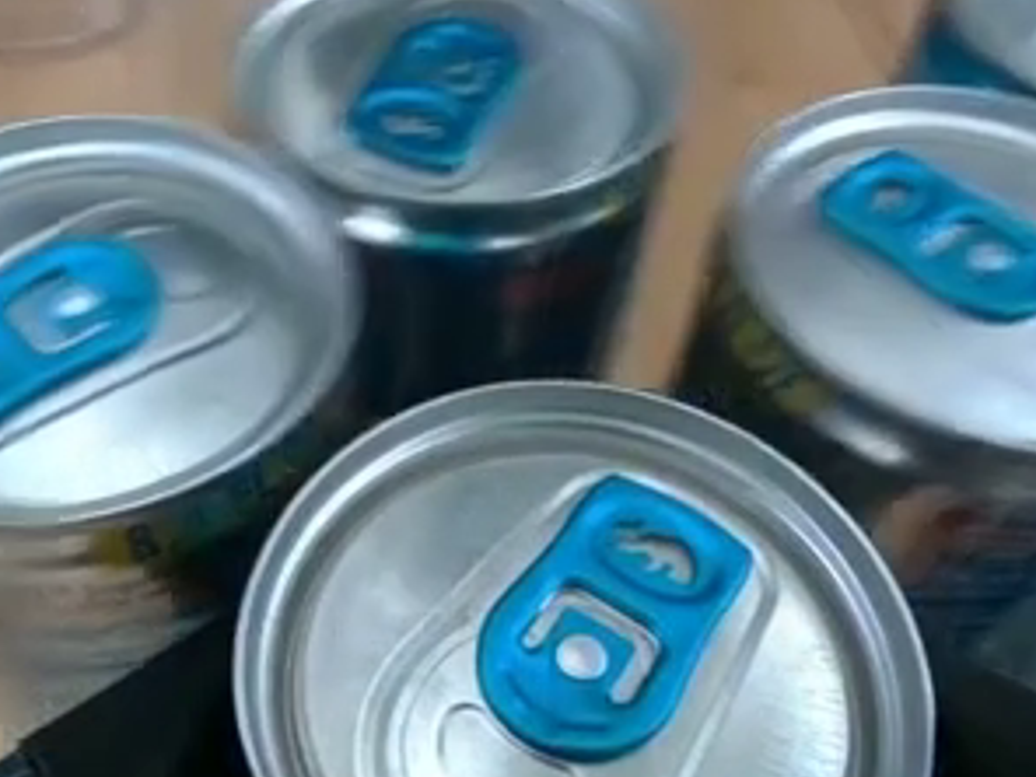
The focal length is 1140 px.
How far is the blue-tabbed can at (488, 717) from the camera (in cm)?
8.4
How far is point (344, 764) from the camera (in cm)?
8.0
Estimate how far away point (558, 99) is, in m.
0.129
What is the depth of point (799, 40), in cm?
36.6
